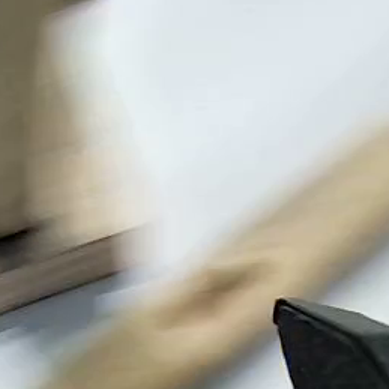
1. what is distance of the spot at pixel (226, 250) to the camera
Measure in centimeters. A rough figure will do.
roughly 18 cm
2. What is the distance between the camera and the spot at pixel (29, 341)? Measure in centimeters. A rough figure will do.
roughly 17 cm
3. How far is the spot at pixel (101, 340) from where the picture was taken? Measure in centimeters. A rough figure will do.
roughly 16 cm
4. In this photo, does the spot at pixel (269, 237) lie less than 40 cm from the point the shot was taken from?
yes
